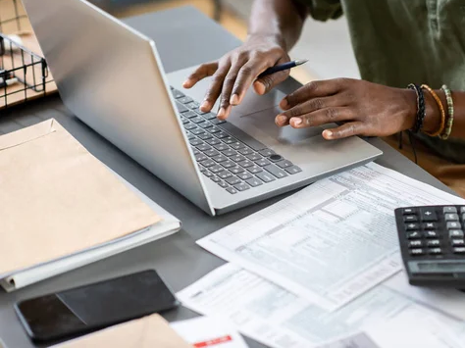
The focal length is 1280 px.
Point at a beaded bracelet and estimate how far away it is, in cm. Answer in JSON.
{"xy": [449, 113], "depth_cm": 156.6}
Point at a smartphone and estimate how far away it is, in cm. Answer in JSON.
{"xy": [93, 305], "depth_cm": 122.5}
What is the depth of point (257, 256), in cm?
130.3
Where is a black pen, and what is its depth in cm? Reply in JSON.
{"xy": [283, 67], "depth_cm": 158.1}
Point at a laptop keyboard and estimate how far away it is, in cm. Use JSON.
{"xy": [229, 150], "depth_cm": 145.9}
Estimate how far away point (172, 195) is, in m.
1.410
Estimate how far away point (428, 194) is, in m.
1.405
